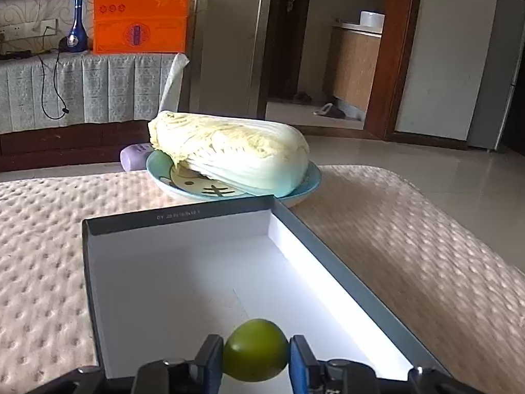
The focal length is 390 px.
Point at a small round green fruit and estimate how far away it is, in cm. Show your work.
Position in the image: (255, 358)
Opposite edges: (254, 382), (257, 318)
Size in pixels = sqrt((257 - 254)^2 + (382 - 318)^2) = 64 px
True size ≈ 2.5 cm
Depth = focal length * true size / size in pixels = 390 * 2.5 / 64 = 15.2 cm
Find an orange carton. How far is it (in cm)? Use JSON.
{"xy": [140, 9], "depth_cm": 126.4}
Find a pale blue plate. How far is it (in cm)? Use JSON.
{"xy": [309, 183], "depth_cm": 41.6}
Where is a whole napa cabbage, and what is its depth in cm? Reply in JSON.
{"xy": [231, 154], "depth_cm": 39.2}
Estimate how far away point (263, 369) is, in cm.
13.9
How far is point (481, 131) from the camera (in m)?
2.739
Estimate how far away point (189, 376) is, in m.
0.107
